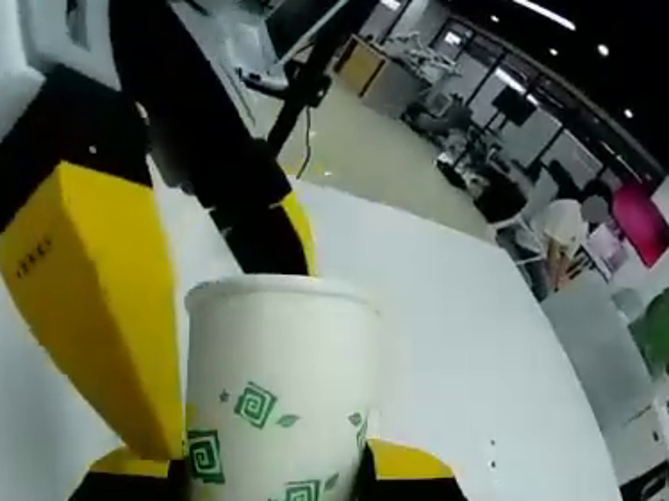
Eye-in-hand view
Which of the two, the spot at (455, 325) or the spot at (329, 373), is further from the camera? the spot at (455, 325)
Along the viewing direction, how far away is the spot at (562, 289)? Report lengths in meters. approximately 0.961 m
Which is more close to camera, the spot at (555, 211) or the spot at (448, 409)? the spot at (448, 409)
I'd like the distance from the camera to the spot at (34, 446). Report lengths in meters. approximately 0.169 m
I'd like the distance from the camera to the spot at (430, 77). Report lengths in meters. approximately 4.829 m
